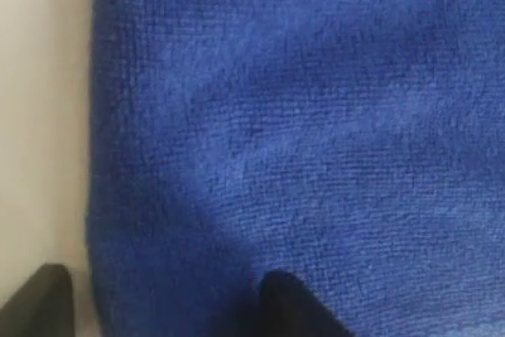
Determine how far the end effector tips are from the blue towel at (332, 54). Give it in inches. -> 2.4
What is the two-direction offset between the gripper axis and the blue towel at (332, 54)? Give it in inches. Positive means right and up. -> [1.3, 1.8]
